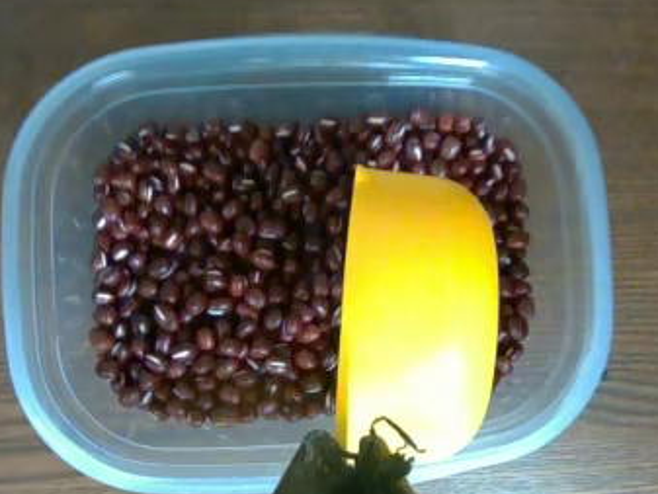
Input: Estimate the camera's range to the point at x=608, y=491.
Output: Somewhere near 24.9 cm.
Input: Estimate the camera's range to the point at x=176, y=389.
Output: Somewhere near 18.7 cm.
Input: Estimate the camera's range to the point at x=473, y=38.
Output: Somewhere near 25.1 cm.
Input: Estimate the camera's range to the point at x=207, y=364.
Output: Somewhere near 19.0 cm.
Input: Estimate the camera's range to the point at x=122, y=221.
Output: Somewhere near 19.2 cm.
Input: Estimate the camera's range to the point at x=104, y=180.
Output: Somewhere near 18.9 cm.
